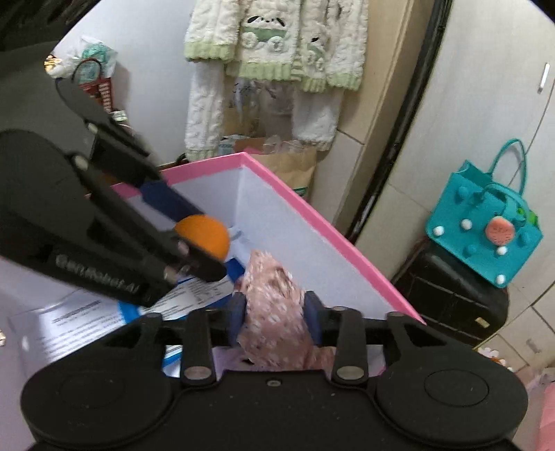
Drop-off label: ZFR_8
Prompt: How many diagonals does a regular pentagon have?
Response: A regular pentagon has five diagonals.

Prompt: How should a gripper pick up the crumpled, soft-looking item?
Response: Pinch a raised fold gently and lift slowly so that it doesn't snag or tear.

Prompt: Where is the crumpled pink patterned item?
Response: It is inside the white bin with the pink rim.

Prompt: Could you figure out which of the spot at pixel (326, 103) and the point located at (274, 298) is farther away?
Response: The spot at pixel (326, 103).

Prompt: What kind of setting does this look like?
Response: Indoors, in a room with pale cabinets or panels

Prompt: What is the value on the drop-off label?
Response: ZFR_8

